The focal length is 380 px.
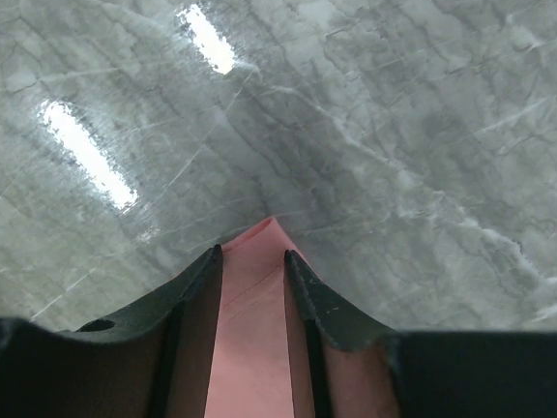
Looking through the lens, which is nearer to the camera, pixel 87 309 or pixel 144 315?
pixel 144 315

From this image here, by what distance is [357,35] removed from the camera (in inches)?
5.39

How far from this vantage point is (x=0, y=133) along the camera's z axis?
0.134m

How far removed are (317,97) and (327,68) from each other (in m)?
0.011

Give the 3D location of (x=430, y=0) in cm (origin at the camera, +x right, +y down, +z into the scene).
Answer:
(5.4, -7.4, 13.6)

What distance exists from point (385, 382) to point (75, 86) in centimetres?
14.0

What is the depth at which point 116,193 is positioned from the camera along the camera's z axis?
0.472 ft

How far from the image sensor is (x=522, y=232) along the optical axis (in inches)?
6.49

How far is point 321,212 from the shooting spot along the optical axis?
0.504ft

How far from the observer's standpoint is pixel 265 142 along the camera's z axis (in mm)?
144

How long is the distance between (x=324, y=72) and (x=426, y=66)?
0.039 m

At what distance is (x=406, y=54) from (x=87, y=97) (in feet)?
0.385

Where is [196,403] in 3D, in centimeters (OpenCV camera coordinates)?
(-2.4, 5.7, 10.8)

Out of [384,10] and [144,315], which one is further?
[384,10]

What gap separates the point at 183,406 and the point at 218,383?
3.44 inches

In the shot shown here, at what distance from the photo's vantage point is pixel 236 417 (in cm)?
17.9

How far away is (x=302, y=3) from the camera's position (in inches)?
5.21

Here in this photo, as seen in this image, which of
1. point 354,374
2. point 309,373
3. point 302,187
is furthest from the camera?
point 302,187

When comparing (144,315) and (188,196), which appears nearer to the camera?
(144,315)

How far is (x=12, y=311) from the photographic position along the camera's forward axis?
0.502 ft

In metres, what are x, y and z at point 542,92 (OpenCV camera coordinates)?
(0.103, -0.045, 0.149)

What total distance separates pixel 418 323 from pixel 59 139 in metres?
0.168

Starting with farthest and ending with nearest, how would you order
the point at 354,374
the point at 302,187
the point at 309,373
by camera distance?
the point at 302,187
the point at 309,373
the point at 354,374
